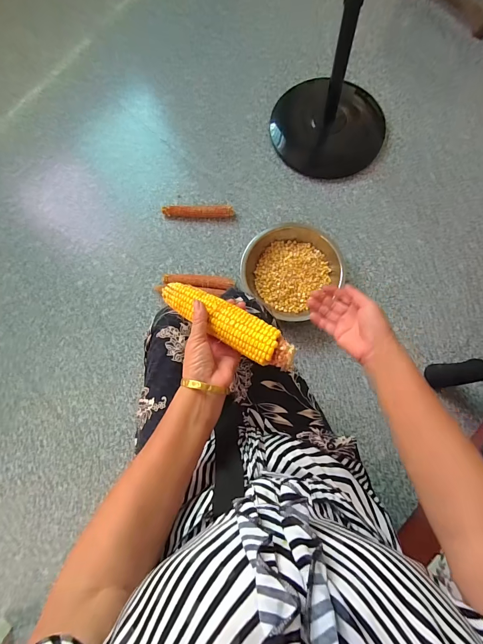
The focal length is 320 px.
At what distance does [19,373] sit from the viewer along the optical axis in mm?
903

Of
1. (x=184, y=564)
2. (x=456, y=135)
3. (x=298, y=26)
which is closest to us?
(x=184, y=564)

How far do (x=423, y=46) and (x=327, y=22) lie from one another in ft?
1.193

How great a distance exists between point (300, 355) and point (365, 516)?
53.6 centimetres

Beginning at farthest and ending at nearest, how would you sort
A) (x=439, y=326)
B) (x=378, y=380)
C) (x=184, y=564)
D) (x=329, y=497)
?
1. (x=439, y=326)
2. (x=378, y=380)
3. (x=329, y=497)
4. (x=184, y=564)

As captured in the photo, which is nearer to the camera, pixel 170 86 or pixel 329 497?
pixel 329 497

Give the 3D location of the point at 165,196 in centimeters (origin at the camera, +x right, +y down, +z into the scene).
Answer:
(-24.6, -40.6, 102.4)

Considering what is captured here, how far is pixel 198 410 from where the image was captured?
0.362 metres

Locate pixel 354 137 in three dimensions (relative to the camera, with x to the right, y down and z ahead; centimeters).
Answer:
(43.1, -70.3, 121.3)

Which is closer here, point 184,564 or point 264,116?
point 184,564

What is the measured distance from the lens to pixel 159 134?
109.6 centimetres

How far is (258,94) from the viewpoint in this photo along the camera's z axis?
110.7 centimetres

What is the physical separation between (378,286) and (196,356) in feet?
2.361

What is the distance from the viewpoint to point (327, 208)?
0.996 metres

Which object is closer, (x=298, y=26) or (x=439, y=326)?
(x=439, y=326)

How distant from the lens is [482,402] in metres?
0.860

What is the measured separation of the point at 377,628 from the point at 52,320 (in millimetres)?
995

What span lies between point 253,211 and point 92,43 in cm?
95.6

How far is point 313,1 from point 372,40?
1.027 feet

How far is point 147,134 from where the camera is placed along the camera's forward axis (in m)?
1.098

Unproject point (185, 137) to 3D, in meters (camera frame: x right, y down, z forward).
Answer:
(-0.192, -0.630, 1.082)

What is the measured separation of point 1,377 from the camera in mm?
896

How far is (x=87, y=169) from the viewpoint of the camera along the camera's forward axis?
1.093m
